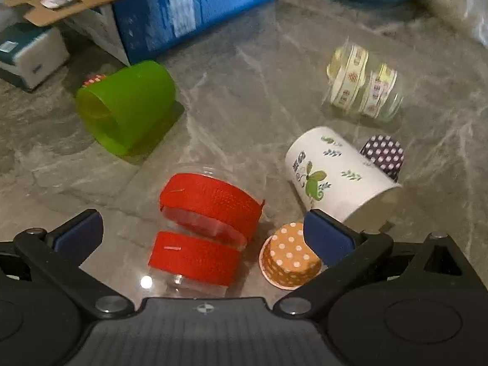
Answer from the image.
1. How wide is the green cup seen at (122, 107), for grasping purposes? Answer in a sentence.
To fit around the green cup seen at (122, 107), the fingers should spread 7.0 centimetres.
2. Which is closest to the camera between the white paper cup seen at (333, 179) and the green cup seen at (122, 107)? Answer in a sentence.
Looking at the white paper cup seen at (333, 179) and the green cup seen at (122, 107), the camera sits closer to the white paper cup.
